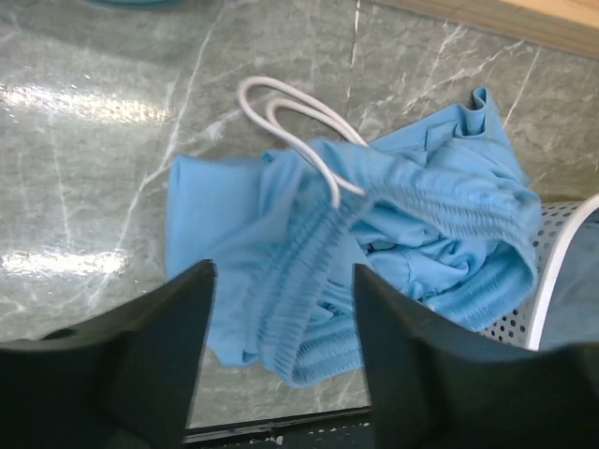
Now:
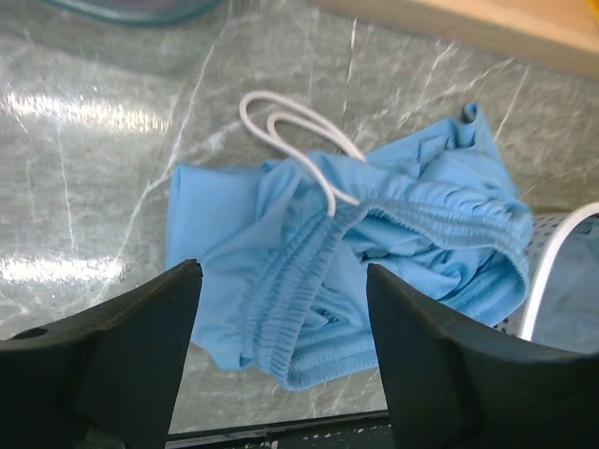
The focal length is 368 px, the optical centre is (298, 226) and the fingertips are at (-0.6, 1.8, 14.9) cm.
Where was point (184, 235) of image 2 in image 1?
[185, 230]
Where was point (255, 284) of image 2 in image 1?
[260, 280]
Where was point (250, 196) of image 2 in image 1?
[252, 188]
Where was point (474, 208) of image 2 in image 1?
[481, 196]
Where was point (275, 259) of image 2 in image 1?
[280, 254]
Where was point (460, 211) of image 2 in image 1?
[467, 200]
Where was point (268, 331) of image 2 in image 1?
[273, 328]
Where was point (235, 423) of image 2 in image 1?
[239, 418]
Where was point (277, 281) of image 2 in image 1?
[282, 276]
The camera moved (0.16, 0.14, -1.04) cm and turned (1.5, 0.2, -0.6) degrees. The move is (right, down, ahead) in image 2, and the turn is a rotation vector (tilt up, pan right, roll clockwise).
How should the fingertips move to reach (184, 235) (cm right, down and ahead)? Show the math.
Match in image 1: (185, 230)
Lens distortion: small
Without the rotation = (185, 230) rotated by (-1.5, -0.2, 0.6) degrees = (183, 238)
Shift in y = 238 - 235 = 3 px, too small to triangulate
Depth: about 25.4 cm
Right of the camera = (x - centre x) * depth / focal length = (184 - 298) * 25.4 / 368 = -7.9 cm
Down from the camera = (y - centre y) * depth / focal length = (235 - 226) * 25.4 / 368 = 0.6 cm
Offset = (right, down, depth) - fingertips = (-7.9, 0.6, 25.4) - (-0.6, 1.8, 14.9) = (-7.3, -1.2, 10.5) cm
Between the fingers? no
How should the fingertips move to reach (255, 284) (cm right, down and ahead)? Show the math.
Match in image 1: (260, 280)
Lens distortion: small
Without the rotation = (260, 280) rotated by (-1.5, -0.2, 0.6) degrees = (258, 289)
Shift in y = 289 - 284 = 5 px, too small to triangulate
Depth: about 27.1 cm
Right of the camera = (x - centre x) * depth / focal length = (255 - 298) * 27.1 / 368 = -3.2 cm
Down from the camera = (y - centre y) * depth / focal length = (284 - 226) * 27.1 / 368 = 4.3 cm
Offset = (right, down, depth) - fingertips = (-3.2, 4.3, 27.1) - (-0.6, 1.8, 14.9) = (-2.6, 2.5, 12.2) cm
Between the fingers? no
